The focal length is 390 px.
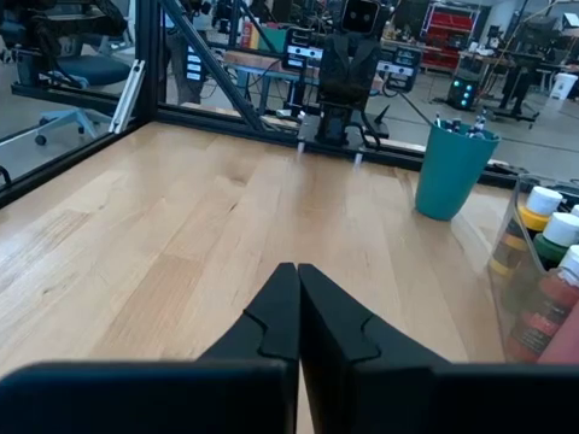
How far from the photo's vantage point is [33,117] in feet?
9.912

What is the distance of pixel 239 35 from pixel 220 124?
1520 mm

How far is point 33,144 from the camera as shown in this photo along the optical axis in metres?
2.548

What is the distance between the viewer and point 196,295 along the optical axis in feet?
1.093

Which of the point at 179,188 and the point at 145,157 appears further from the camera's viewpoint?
the point at 145,157

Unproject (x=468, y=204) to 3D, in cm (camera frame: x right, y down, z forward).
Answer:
(28.1, -2.0, 63.6)

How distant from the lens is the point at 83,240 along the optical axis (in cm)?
37.2

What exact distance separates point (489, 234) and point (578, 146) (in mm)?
5402

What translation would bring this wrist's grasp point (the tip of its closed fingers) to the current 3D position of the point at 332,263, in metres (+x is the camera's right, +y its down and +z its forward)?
(0.041, 0.031, 0.307)

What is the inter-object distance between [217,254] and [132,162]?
25.6 cm

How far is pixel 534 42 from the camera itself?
17.494 feet

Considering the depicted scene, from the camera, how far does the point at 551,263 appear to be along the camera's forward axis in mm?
362

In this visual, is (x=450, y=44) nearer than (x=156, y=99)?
No

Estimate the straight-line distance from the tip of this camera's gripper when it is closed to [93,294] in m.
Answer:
0.264

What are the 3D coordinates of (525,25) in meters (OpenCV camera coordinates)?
(3.070, -2.499, 5.284)

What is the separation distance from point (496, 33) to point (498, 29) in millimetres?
48

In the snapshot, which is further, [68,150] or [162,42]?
[162,42]

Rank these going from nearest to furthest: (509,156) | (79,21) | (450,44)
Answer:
(79,21), (509,156), (450,44)

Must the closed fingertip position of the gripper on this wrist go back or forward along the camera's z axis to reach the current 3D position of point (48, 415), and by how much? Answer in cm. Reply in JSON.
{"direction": "back", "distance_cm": 7.7}

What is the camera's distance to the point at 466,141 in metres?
0.496

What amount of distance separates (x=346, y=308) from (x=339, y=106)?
2.184ft

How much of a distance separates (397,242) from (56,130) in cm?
309.8

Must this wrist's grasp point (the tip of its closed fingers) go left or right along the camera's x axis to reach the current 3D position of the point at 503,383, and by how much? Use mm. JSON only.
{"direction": "right", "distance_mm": 16}

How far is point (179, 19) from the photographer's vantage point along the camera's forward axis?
0.660 metres

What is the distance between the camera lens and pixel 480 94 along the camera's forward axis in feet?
18.546

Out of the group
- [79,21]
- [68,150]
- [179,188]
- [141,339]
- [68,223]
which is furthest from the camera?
[79,21]

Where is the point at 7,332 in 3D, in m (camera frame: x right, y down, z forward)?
(-0.199, 0.082, 0.262)
